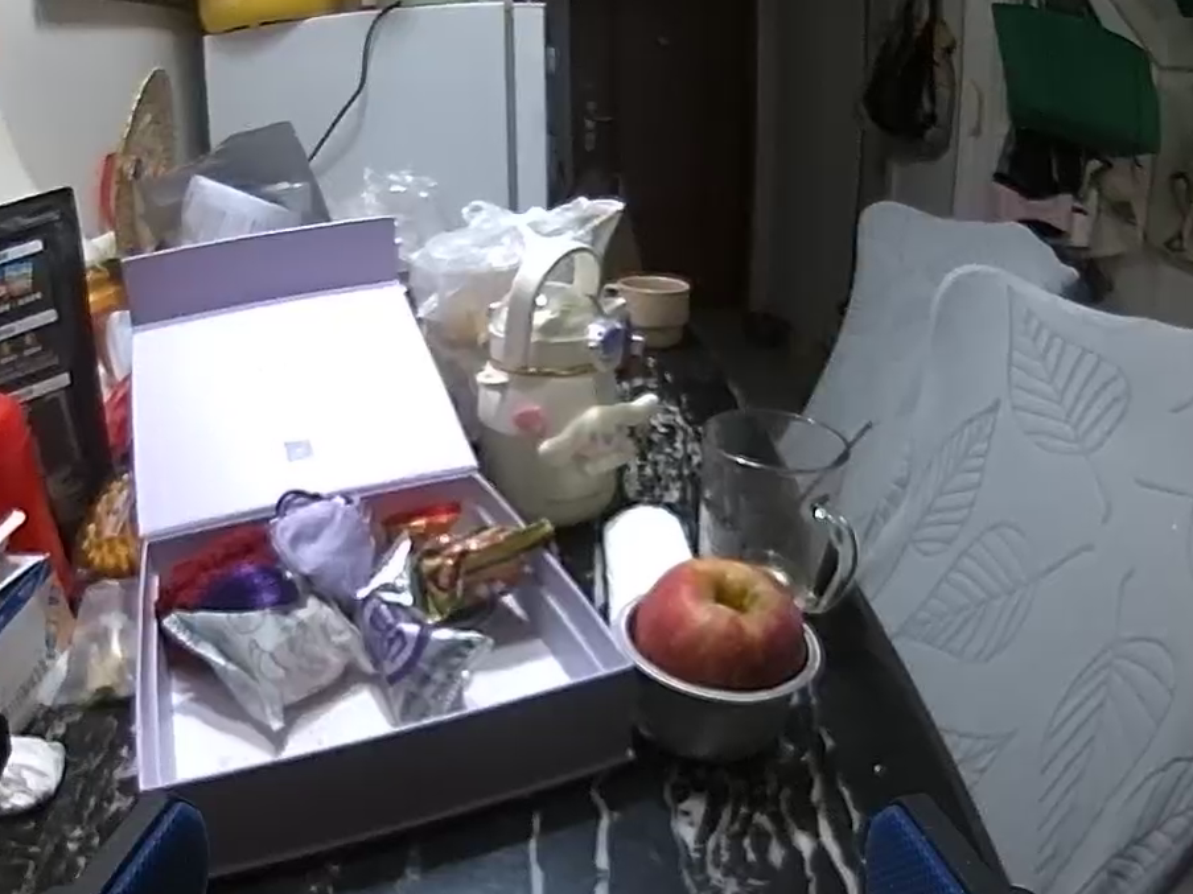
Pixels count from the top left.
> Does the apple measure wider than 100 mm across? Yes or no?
no
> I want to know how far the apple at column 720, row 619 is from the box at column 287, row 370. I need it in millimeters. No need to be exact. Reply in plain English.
Roughly 374 mm.
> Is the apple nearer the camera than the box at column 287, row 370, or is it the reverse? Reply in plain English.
The apple, by the look of it.
